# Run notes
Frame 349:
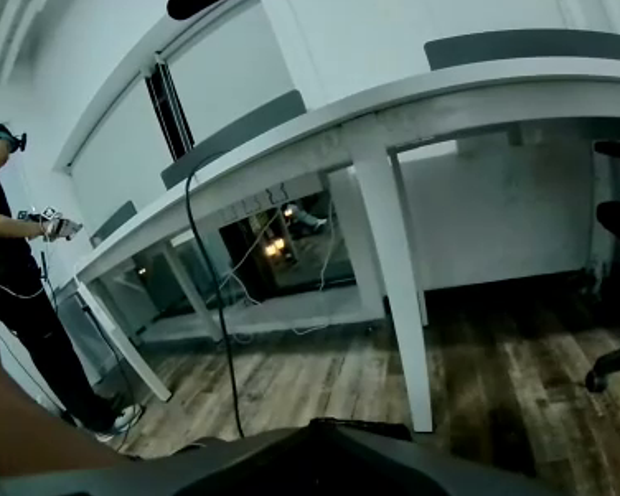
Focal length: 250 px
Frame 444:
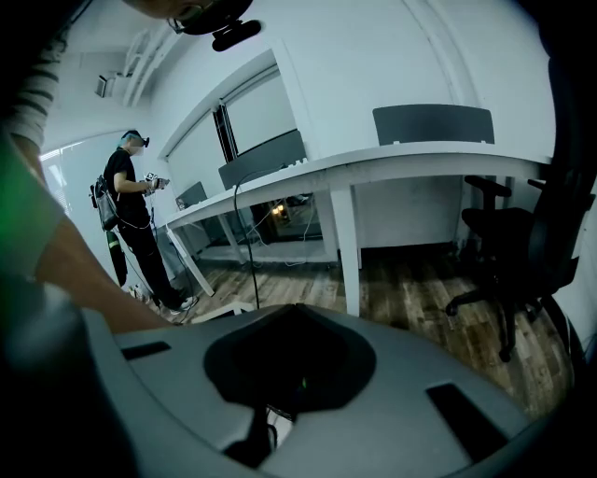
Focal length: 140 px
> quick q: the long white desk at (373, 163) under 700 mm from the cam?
Yep.
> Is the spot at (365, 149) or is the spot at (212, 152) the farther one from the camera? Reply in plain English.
The spot at (212, 152) is deeper.
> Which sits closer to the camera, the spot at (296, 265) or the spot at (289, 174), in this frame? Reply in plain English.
The spot at (289, 174) is in front.
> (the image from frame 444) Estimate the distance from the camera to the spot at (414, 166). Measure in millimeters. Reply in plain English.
Roughly 240 mm from the viewpoint.
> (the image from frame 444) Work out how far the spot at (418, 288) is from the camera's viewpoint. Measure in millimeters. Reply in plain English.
The spot at (418, 288) sits about 677 mm away.
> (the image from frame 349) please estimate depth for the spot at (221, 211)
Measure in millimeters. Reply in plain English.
The spot at (221, 211) sits about 949 mm away.
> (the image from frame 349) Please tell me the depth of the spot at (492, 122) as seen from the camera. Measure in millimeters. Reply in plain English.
The spot at (492, 122) sits about 283 mm away.
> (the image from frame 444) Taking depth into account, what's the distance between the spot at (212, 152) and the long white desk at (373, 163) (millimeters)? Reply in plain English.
Around 1661 mm, point to point.
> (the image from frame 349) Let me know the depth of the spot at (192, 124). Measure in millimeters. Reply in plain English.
That's 1345 mm.
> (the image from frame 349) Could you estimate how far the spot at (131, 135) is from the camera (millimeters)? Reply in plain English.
The spot at (131, 135) sits about 1441 mm away.
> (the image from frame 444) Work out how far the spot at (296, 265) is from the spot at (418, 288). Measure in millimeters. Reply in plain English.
Approximately 951 mm.
